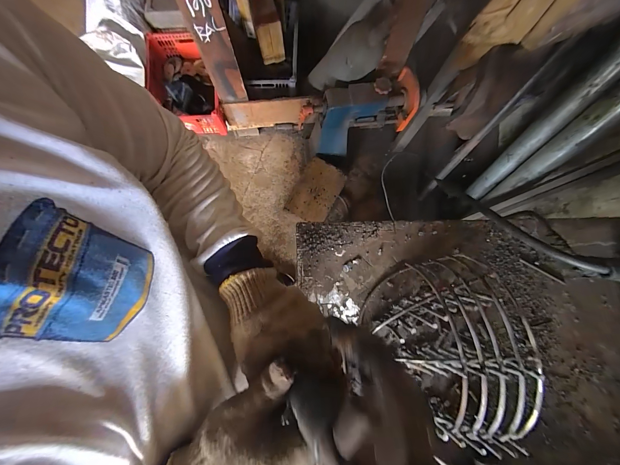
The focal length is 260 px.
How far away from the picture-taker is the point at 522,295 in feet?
1.36

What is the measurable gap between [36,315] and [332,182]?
3.808ft

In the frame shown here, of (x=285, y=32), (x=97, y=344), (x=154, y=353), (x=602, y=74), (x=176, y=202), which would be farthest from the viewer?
(x=285, y=32)

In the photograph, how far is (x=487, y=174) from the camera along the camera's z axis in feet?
3.58

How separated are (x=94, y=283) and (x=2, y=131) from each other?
90 mm

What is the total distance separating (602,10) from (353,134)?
2.931 ft

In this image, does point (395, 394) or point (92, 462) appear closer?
point (395, 394)

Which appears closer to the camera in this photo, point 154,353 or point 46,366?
point 46,366

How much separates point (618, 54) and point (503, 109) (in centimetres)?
26.2

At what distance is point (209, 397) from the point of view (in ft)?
0.85

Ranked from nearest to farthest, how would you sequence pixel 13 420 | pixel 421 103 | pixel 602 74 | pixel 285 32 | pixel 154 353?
pixel 13 420 → pixel 154 353 → pixel 602 74 → pixel 421 103 → pixel 285 32

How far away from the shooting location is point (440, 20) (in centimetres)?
99.8

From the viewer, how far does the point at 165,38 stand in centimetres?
117.6

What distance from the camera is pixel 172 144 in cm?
27.0

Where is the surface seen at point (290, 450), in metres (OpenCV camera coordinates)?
(-0.015, 0.167, 0.202)

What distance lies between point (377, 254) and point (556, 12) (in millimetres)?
595

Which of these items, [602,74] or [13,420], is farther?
[602,74]

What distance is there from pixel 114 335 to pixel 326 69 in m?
1.17

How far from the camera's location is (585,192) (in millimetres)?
828

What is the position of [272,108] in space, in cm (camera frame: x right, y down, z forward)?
(-16.7, -56.1, 118.3)

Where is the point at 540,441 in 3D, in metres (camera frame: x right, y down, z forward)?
(0.331, 0.299, 0.376)

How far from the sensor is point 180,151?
28.0 cm

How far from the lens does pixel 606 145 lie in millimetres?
803
